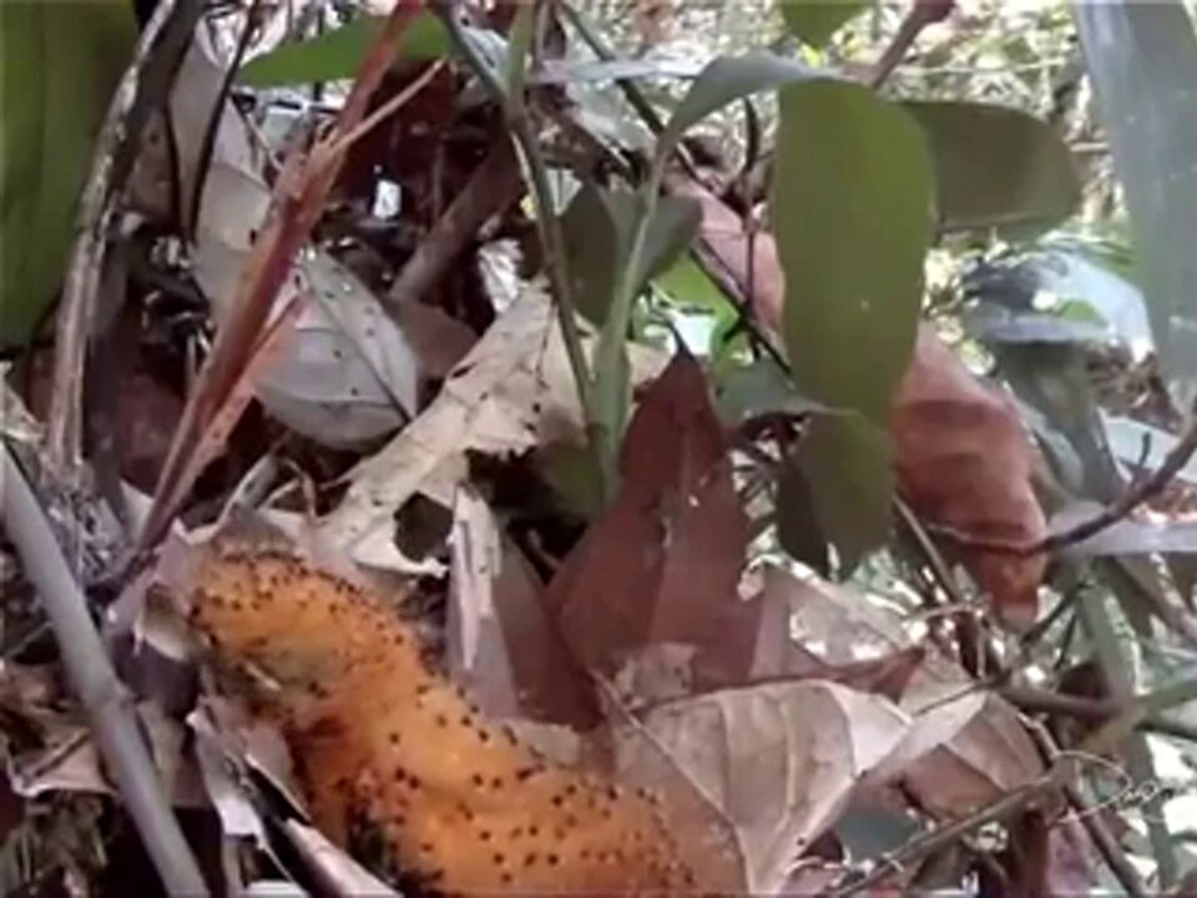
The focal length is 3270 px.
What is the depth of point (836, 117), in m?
0.610
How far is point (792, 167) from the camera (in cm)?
61.8
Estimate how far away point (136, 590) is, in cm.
53.8
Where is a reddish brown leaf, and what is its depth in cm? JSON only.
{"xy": [928, 430], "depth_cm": 68.6}
